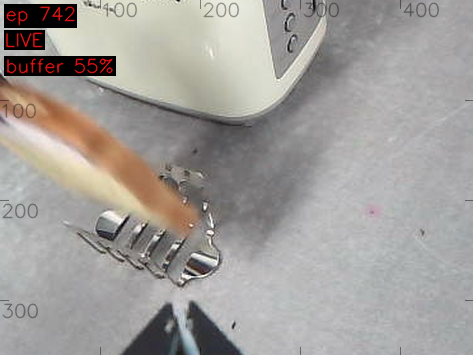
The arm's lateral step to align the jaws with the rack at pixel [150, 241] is 2.4cm to the left.
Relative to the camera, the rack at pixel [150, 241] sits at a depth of 45.7cm.
